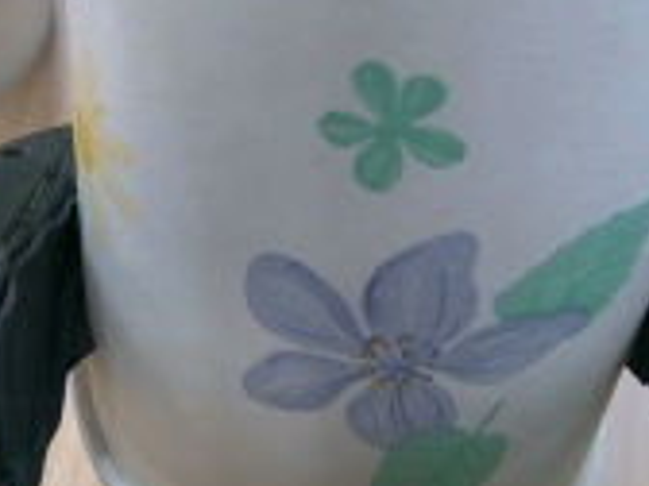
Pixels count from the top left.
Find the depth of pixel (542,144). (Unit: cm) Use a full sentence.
The camera is separated from pixel (542,144) by 5.6 centimetres.
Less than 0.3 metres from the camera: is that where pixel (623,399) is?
yes
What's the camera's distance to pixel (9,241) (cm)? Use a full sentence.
Pixel (9,241) has a depth from the camera of 7.4 centimetres.
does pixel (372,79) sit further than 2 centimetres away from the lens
yes
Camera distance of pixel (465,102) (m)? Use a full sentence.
The range from the camera to pixel (465,102) is 0.054 metres.
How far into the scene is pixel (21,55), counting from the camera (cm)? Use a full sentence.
From where the picture was taken, pixel (21,55) is about 20.2 centimetres away.
